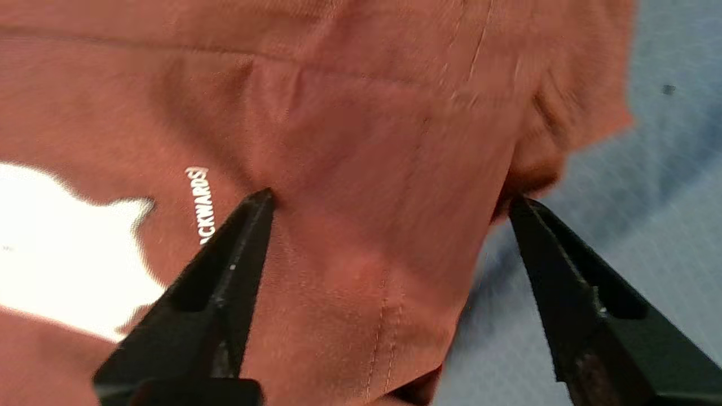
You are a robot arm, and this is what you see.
How far does the spot at pixel (321, 263) lie from the point of view of this shot?
[A] 63 mm [B] 135 mm
B
Given the spot at pixel (501, 270) and the spot at pixel (79, 197), return the one closer to the camera.
[A] the spot at pixel (79, 197) [B] the spot at pixel (501, 270)
A
If I drew a straight line from the spot at pixel (321, 263) to the spot at pixel (79, 197), how long would it be?
[A] 20 mm [B] 90 mm [C] 42 mm
B
